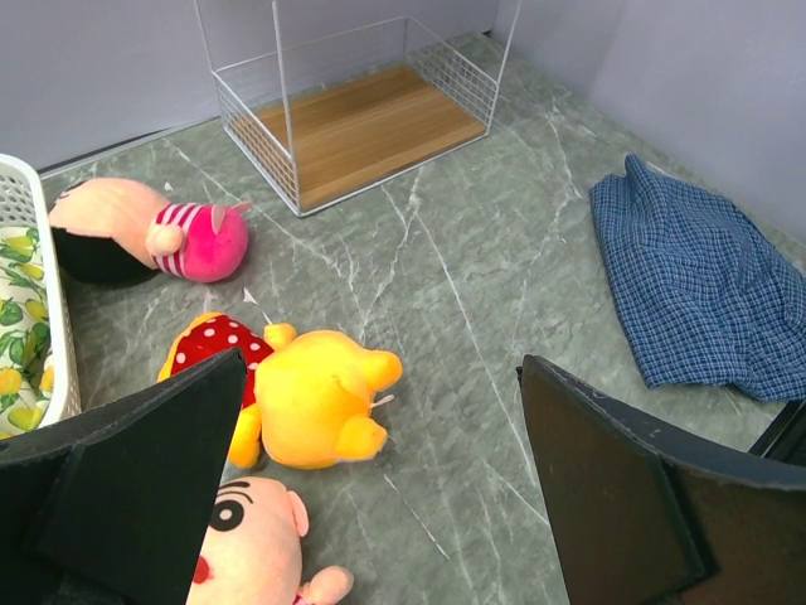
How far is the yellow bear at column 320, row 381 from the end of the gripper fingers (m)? 0.229m.
